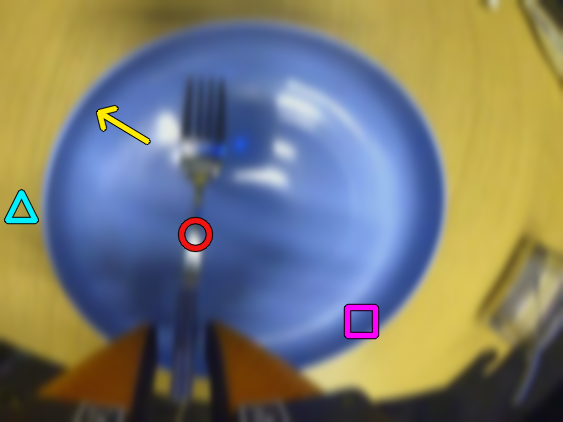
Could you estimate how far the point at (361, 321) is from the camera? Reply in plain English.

Roughly 6.9 in.

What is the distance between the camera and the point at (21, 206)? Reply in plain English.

Depth: 5.2 in.

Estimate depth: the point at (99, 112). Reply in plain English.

The depth is 4.1 in.

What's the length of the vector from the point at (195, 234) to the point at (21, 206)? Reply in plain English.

Estimated: 4.4 in.

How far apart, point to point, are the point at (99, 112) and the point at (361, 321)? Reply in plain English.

The distance is about 7.6 in.

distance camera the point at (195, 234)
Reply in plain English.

5.6 in, roughly.

